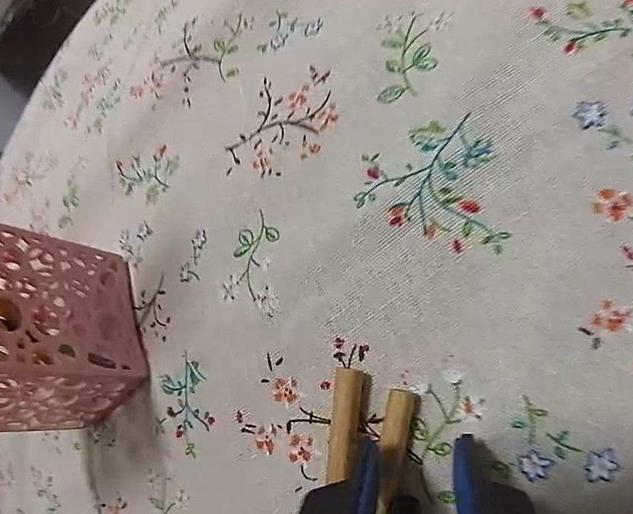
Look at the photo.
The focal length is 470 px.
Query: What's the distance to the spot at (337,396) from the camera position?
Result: 13.7 cm
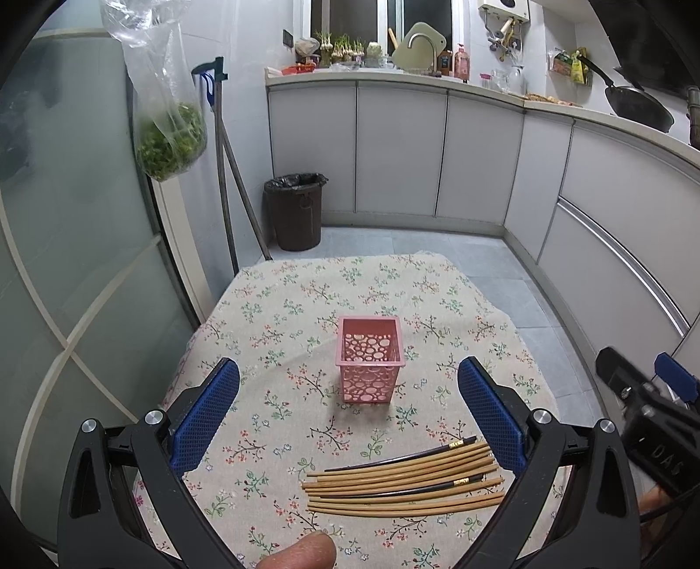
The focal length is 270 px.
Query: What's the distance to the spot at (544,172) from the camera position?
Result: 84.3 cm
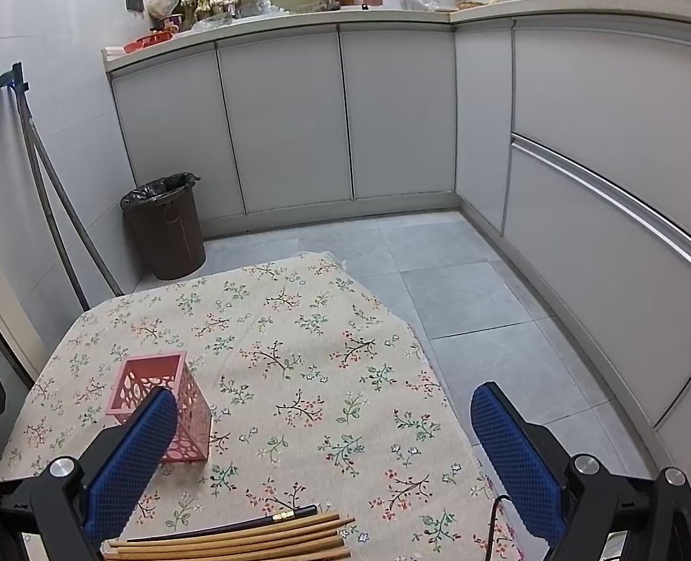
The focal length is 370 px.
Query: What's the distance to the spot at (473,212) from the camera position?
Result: 125.7 cm
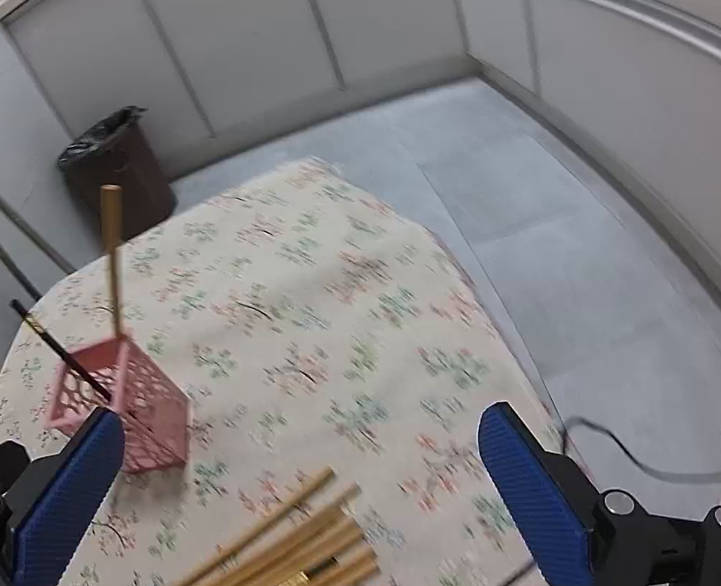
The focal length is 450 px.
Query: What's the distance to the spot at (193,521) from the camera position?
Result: 29.4 cm
